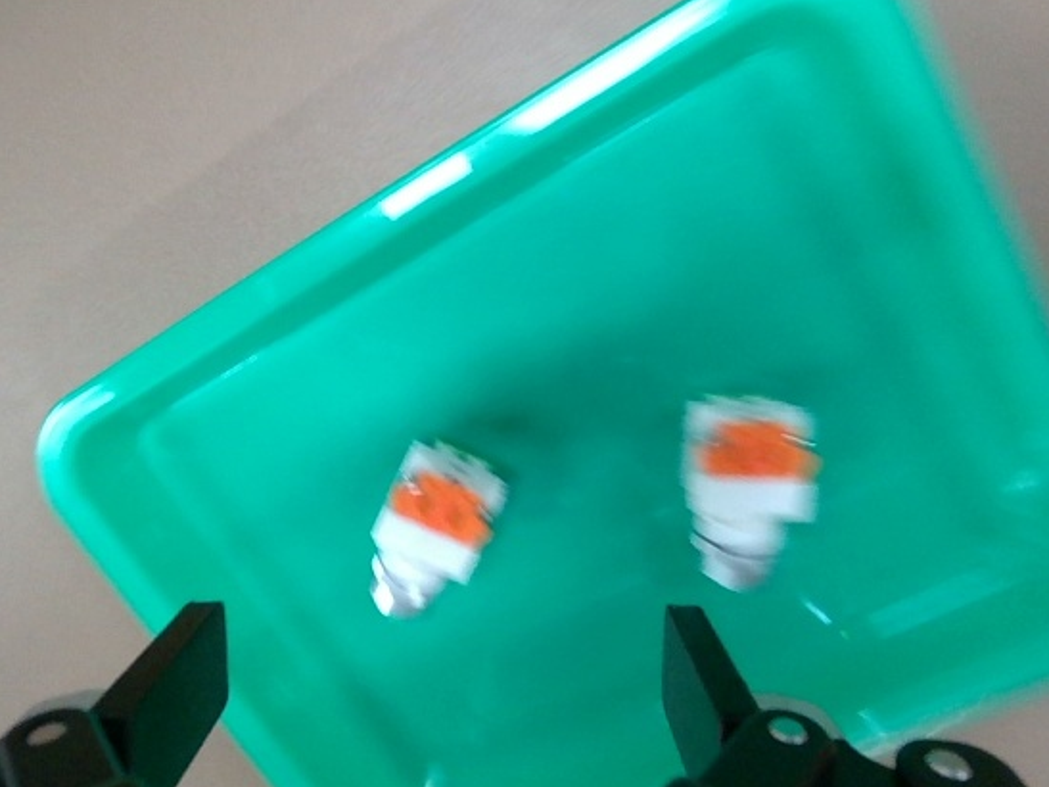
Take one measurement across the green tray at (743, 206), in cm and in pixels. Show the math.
Real span ≈ 32.7 cm
Edge pixels: (236, 732), (1014, 251)
Span in pixels = √((1014 − 236)² + (732 − 251)²) = 915 px
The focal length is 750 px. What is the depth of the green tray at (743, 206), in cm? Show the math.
Depth = focal length × real span / span in pixels = 750 × 32.7 / 915 = 26.8 cm
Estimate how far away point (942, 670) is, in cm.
26.3
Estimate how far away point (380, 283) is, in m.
0.271
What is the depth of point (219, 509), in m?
0.302
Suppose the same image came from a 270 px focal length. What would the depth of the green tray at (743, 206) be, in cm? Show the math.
Depth = focal length × real span / span in pixels = 270 × 32.7 / 915 = 9.6 cm
